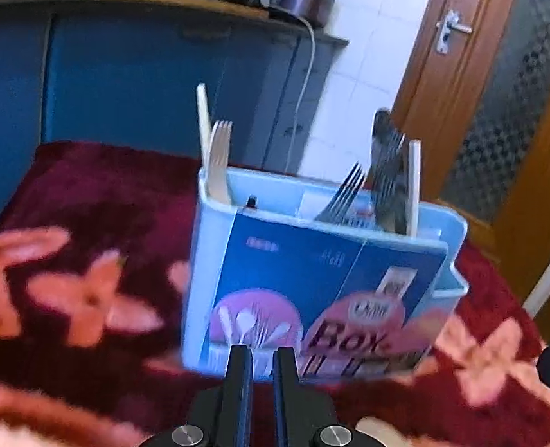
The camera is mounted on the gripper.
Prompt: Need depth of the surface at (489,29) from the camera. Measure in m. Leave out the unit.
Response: 1.181

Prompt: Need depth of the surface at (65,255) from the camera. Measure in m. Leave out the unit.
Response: 0.288

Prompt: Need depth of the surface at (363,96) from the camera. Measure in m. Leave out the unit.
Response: 1.514

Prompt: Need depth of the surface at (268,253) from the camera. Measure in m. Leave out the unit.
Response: 0.197

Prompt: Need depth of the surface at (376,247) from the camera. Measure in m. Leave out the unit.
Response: 0.200

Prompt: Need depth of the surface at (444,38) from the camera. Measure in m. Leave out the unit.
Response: 1.270

